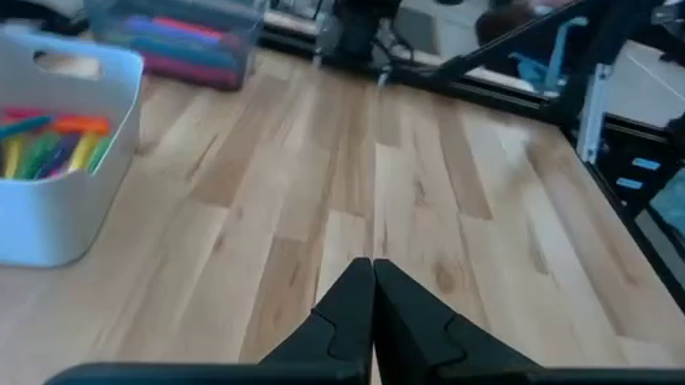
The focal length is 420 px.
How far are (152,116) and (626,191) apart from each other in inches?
31.98

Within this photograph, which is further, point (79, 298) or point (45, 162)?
point (45, 162)

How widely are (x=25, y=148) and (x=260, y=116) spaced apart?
235 millimetres

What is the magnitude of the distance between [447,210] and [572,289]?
140 mm

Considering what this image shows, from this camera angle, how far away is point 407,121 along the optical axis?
1.920 ft

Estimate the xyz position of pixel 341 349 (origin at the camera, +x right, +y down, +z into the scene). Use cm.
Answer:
(0.0, 2.3, 6.0)

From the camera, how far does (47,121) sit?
0.38m

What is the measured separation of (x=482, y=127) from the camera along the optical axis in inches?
24.80

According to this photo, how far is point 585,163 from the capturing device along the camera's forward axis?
2.037 feet

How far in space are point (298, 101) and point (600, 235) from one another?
39.8 centimetres

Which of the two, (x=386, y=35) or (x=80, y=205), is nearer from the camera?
(x=80, y=205)

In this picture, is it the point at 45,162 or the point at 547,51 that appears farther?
the point at 547,51

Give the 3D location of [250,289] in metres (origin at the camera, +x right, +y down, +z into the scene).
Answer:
(-0.068, 0.072, 0.307)

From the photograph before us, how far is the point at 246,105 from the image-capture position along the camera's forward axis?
513mm

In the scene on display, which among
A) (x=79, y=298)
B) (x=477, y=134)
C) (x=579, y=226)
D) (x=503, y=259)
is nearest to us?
(x=79, y=298)

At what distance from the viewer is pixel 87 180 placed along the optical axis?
0.28m

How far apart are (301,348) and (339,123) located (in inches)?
19.07

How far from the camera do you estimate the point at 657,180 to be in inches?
30.53

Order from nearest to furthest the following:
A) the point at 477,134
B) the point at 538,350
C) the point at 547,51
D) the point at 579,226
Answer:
1. the point at 538,350
2. the point at 579,226
3. the point at 477,134
4. the point at 547,51

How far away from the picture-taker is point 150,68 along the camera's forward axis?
51.4 cm

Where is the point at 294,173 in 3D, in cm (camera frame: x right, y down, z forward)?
(-4.9, -2.0, 43.0)

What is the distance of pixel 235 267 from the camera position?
0.32m

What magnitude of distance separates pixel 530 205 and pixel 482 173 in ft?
0.22
